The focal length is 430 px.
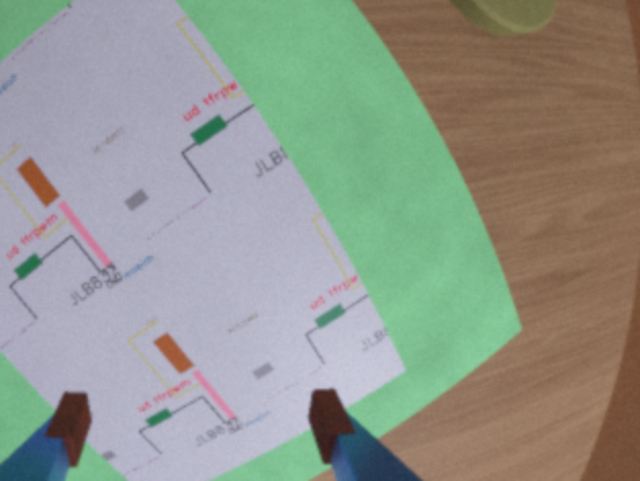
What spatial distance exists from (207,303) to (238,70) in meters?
0.129

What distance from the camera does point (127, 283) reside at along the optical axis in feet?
0.714

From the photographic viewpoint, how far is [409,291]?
0.876ft

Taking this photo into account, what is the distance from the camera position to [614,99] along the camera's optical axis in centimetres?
28.6

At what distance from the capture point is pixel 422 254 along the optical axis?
0.863 feet

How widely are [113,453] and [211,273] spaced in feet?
0.488

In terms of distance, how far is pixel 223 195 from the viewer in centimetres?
22.2

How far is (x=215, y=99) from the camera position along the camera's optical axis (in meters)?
0.209

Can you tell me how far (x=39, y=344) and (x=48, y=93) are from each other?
14.9 cm

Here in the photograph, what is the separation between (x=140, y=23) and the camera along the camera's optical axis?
18.8cm

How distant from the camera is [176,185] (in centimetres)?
21.3

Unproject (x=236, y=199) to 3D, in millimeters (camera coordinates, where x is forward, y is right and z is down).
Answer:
(224, -44, -22)

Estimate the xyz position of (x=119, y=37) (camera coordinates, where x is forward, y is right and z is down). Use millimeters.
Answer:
(187, -94, -108)

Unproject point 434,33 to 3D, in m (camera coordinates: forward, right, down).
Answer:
(0.235, 0.075, -0.122)

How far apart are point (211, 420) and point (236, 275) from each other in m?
0.101

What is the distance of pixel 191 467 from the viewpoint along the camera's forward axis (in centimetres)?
25.9
